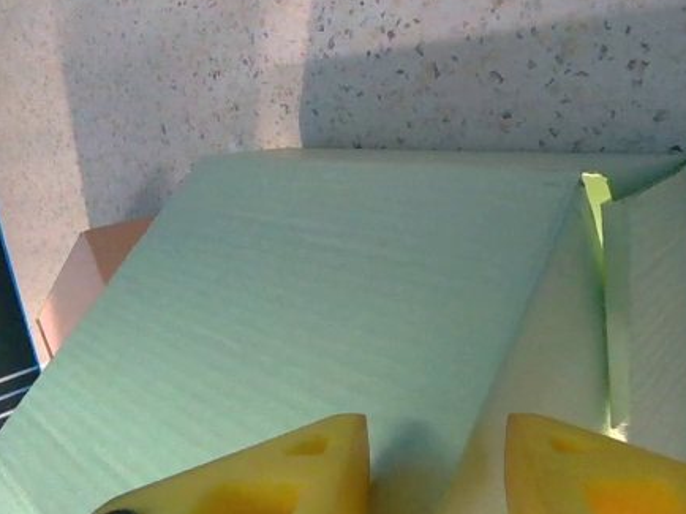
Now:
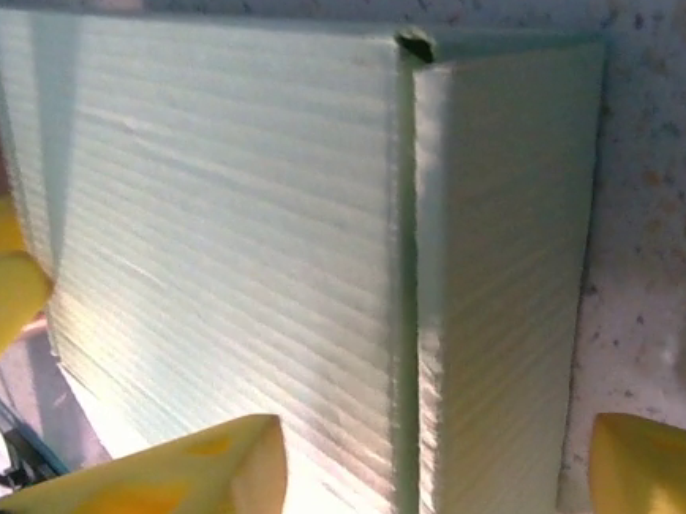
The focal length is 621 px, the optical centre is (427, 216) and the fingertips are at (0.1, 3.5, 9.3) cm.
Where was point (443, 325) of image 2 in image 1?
[629, 360]
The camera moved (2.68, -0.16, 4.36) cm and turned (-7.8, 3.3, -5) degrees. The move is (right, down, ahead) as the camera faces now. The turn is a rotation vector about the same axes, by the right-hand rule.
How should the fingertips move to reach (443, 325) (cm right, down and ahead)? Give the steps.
Match in image 1: (629, 360)
Lens distortion: small
Without the rotation = (629, 360) rotated by (7.8, -3.3, 5) degrees = (577, 286)
Parallax in x = 577 - 443 = 134 px
Pixels from centre = 577 - 427 = 150 px
Depth = (focal length × move right - pixels from centre × move ahead) / parallax = (621 × 2.68 - 150 × 4.36) / 134 = (1664.28 - 654) / 134 = 1010.28 / 134 = 7.5 cm
Right of the camera = (x - centre x) × depth / focal length = (443 - 427) × 7.5 / 621 = 0.2 cm
Down from the camera = (y - centre y) × depth / focal length = (325 - 216) × 7.5 / 621 = 1.3 cm
From the fingertips = (right, down, depth) - fingertips = (0.2, 1.3, 7.5) - (0.1, 3.5, 9.3) = (0.1, -2.2, -1.8) cm
Between the fingers? no
